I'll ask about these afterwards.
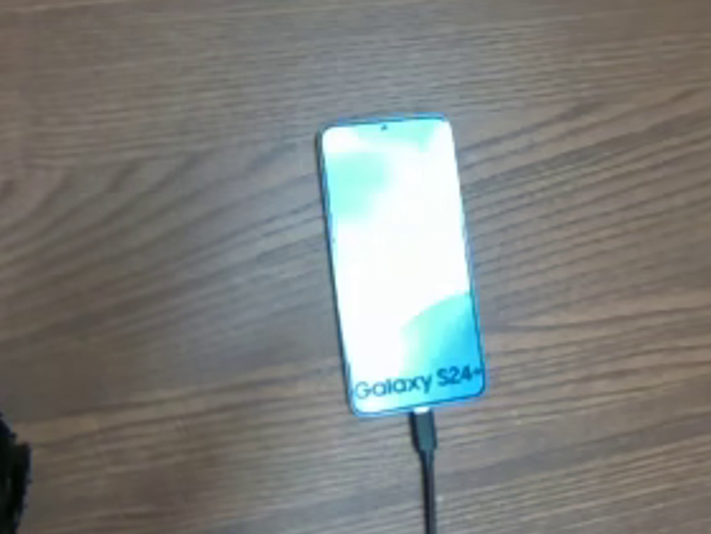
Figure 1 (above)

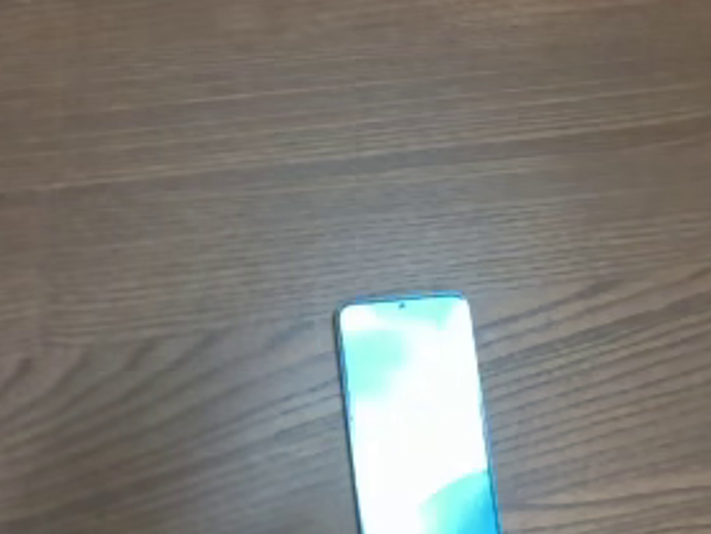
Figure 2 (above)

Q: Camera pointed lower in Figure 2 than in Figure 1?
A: no
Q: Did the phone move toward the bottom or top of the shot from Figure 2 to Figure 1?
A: top
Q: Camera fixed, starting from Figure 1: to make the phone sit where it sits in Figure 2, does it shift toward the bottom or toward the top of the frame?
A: toward the bottom
